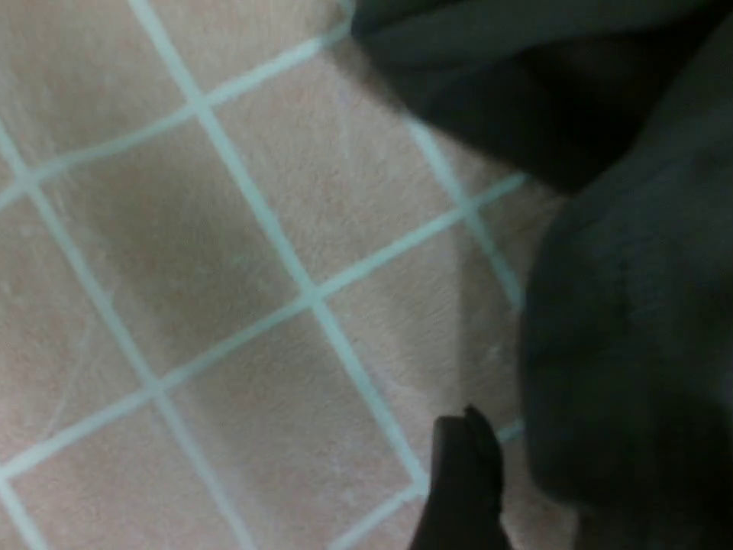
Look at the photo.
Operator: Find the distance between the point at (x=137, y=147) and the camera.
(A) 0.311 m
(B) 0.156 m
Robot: (B)
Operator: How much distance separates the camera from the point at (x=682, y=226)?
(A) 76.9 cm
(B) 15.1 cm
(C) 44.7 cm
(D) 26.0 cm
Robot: (B)
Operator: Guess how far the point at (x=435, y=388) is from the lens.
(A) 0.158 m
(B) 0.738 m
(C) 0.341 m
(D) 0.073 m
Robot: (A)
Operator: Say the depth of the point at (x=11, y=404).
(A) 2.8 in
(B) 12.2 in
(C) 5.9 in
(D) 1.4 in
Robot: (C)
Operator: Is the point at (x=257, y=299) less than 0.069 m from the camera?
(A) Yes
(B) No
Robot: (B)
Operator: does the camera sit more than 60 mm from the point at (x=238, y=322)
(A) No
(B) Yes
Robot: (B)
